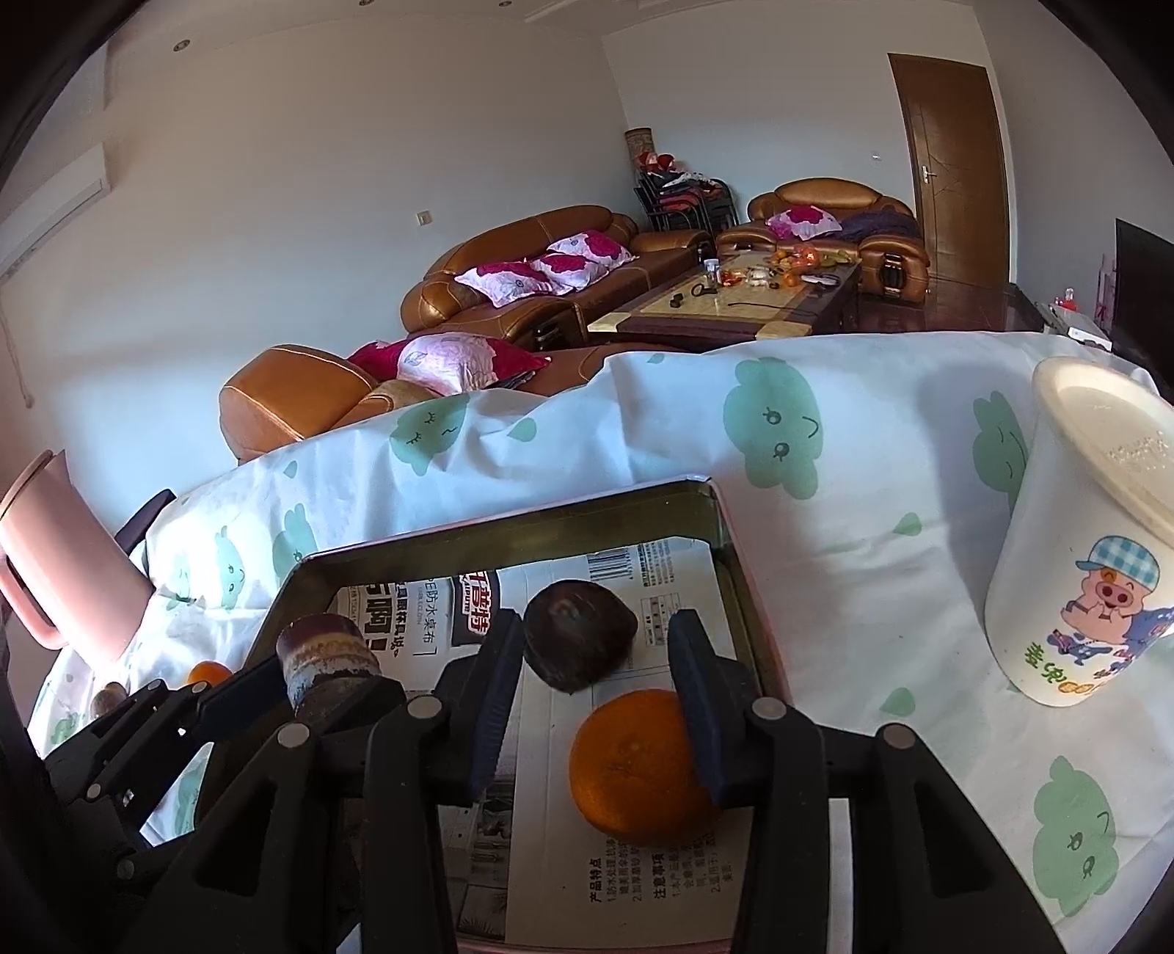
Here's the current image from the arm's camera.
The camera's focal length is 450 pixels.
**If a torch held at the camera lights two identical objects, which ends up lit more strongly, the dark round fruit seen at x=580, y=630 or the orange seen at x=633, y=780?
A) the dark round fruit B) the orange**
B

**In a depth image where larger numbers mean farther from the camera, which would have the larger value, the orange seen at x=633, y=780 or the dark round fruit seen at x=580, y=630?
A) the dark round fruit B) the orange**
A

